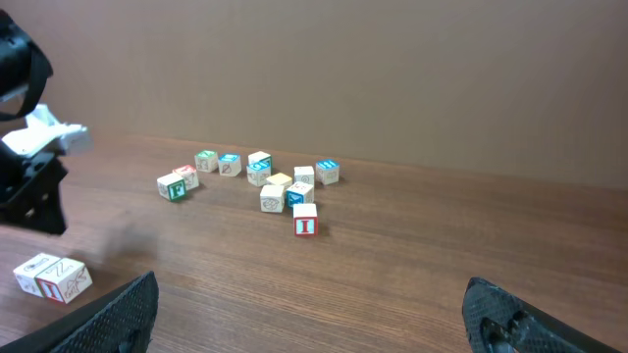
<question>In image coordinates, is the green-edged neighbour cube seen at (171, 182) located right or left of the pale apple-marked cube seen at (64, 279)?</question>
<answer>right</answer>
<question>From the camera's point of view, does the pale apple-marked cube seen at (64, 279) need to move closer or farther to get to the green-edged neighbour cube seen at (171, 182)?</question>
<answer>farther</answer>
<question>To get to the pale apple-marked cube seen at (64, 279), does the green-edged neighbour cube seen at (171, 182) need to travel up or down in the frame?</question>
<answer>down</answer>
